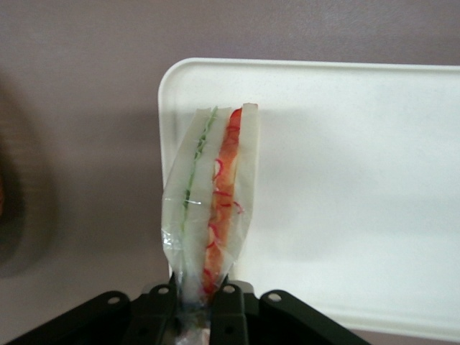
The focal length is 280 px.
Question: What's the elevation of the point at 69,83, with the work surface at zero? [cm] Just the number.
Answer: 0.0

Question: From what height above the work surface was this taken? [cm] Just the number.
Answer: 25.4

